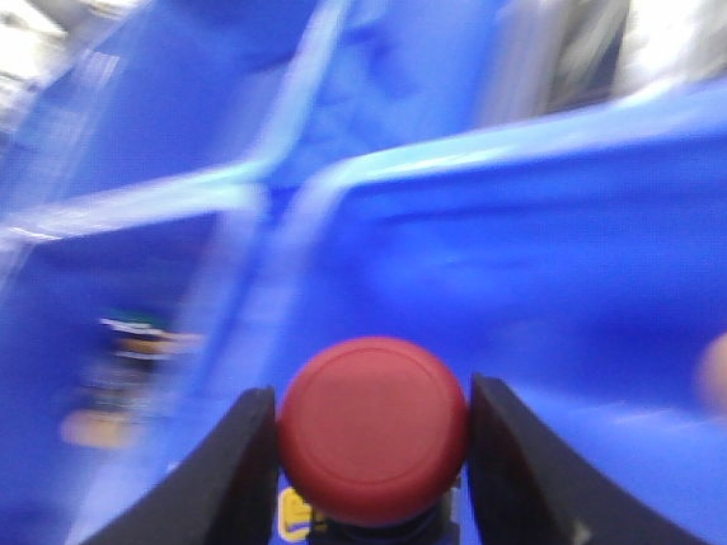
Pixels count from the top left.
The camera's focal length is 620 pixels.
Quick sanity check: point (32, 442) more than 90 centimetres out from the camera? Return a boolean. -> False
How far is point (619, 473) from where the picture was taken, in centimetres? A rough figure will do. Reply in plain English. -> The range from the camera to point (619, 473) is 28 centimetres.
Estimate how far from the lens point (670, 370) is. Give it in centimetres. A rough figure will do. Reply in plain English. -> Looking through the camera, point (670, 370) is about 28 centimetres away.
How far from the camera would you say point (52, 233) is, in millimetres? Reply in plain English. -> The distance between the lens and point (52, 233) is 474 millimetres.
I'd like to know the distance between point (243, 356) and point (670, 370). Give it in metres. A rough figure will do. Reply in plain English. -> Going straight from point (243, 356) to point (670, 370) covers 0.19 metres.
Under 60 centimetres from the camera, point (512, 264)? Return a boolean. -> True
